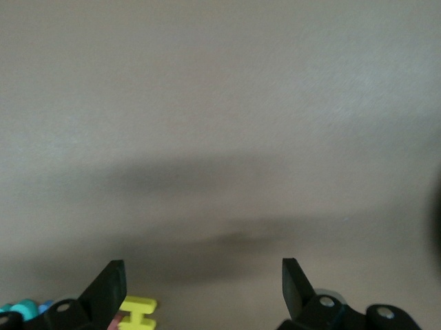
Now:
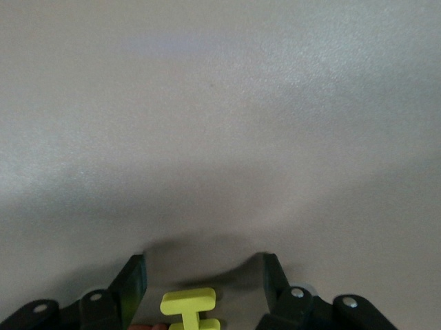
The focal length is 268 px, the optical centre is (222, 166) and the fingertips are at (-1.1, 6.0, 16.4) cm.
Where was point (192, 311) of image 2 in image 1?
[139, 311]
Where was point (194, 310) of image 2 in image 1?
[140, 311]
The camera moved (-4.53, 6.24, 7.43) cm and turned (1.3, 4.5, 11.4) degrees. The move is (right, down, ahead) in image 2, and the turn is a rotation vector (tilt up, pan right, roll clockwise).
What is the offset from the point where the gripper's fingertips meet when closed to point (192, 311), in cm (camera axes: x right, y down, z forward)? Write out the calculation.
In image 1: (139, 311)
Lens distortion: small
Corrected for the turn = (139, 311) rotated by (-1.3, -4.5, -11.4) degrees = (147, 339)
Disparity in x = 147 - 192 = -45 px
Pixels from centre = 147 - 222 = -75 px
Depth = (focal length * move right - pixels from centre * move ahead) / disparity = (268 * (-4.53) - (-75) * 7.43) / (-45) = (-1214.04 - (-557.25)) / (-45) = -656.79 / (-45) = 14.6 cm
Right of the camera: about -1.6 cm
Down from the camera: about 8.1 cm
Offset = (right, down, depth) - fingertips = (-1.6, 8.1, 14.6) - (-1.1, 6.0, 16.4) = (-0.5, 2.1, -1.8) cm
Is that point where the fingertips would close? maybe
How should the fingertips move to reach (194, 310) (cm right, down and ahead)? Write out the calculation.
In image 1: (140, 311)
Lens distortion: small
Corrected for the turn = (140, 311) rotated by (-1.3, -4.5, -11.4) degrees = (148, 339)
Disparity in x = 148 - 194 = -46 px
Pixels from centre = 148 - 222 = -74 px
Depth = (focal length * move right - pixels from centre * move ahead) / disparity = (268 * (-4.53) - (-74) * 7.43) / (-46) = (-1214.04 - (-549.82)) / (-46) = -664.22 / (-46) = 14.4 cm
Right of the camera = (x - centre x) * depth / focal length = (194 - 222) * 14.4 / 268 = -1.5 cm
Down from the camera = (y - centre y) * depth / focal length = (310 - 166) * 14.4 / 268 = 7.7 cm
Offset = (right, down, depth) - fingertips = (-1.5, 7.7, 14.4) - (-1.1, 6.0, 16.4) = (-0.4, 1.7, -2.0) cm
Is that point where the fingertips would close? maybe
